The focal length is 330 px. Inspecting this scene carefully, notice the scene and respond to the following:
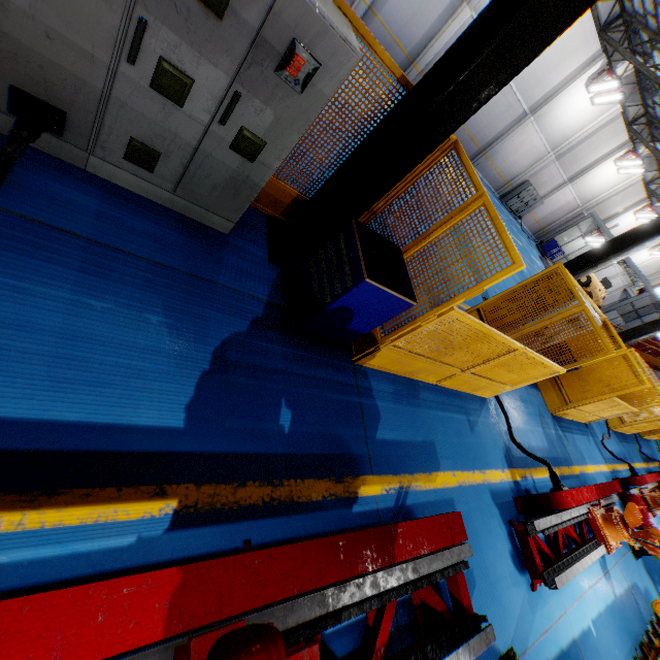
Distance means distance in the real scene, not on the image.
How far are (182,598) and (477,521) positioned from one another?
4.37m

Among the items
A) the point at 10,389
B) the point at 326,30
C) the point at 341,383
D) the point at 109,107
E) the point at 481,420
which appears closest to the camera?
the point at 10,389

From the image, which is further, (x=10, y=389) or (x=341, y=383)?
(x=341, y=383)

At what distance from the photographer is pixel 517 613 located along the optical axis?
14.2 ft

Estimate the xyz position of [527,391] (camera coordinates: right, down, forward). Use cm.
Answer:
(530, 165, 886)

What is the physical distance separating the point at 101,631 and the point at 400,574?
232 centimetres

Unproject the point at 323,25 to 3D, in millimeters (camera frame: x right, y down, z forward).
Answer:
(-47, -2121, 2297)

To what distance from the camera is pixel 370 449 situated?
3869 mm

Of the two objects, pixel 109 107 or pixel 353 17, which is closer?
pixel 109 107

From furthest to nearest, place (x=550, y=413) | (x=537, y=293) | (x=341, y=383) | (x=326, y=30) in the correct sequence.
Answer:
(x=550, y=413), (x=537, y=293), (x=341, y=383), (x=326, y=30)

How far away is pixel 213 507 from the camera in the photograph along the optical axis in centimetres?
247

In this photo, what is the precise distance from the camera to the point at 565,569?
197 inches

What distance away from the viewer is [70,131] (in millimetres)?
2682

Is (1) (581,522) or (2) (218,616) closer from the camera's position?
(2) (218,616)

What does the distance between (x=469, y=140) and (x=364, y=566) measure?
2525cm

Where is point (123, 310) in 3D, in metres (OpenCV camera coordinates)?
(-1.67, -0.15, 2.67)

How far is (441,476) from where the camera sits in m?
4.56

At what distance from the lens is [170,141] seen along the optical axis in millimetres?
2848

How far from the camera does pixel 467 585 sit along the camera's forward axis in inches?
155

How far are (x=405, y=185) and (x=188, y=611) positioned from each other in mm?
4648

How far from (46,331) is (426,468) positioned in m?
4.30

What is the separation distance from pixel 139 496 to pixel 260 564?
0.94 m

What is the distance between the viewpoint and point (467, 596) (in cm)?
354
